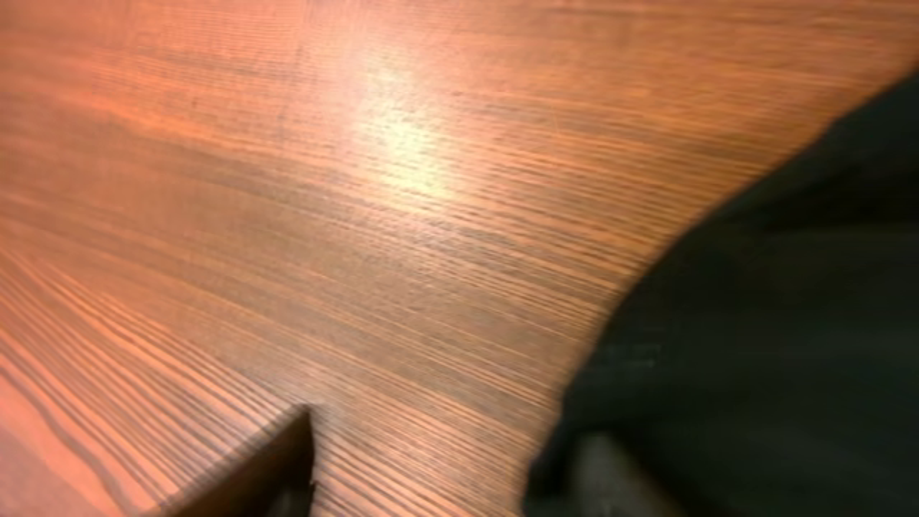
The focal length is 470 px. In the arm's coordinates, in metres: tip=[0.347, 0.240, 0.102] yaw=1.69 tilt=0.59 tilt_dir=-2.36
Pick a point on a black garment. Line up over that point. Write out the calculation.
Black garment: pixel (744, 381)
Spot straight below the gripper: (557, 346)
Offset right in the picture ~ 0.069 m
Offset up in the picture ~ -0.007 m
Picture right, in the arm's axes = (cos(yaw), sin(yaw)) = (cos(1.69), sin(1.69)) = (-0.119, 0.993)
Picture up, in the arm's axes = (-sin(yaw), cos(yaw)) = (-0.993, -0.119)
Move = offset right * picture right + offset up * picture up = 0.069 * (-0.119, 0.993) + (-0.007) * (-0.993, -0.119) = (-0.001, 0.069) m
Target = tip + move = (0.347, 0.240) + (-0.001, 0.069) = (0.346, 0.309) m
Length of the move = sqrt((-0.001)**2 + 0.069**2) = 0.069 m
Lined up before the move (within 0.02 m)? 0.069 >= 0.02, so no
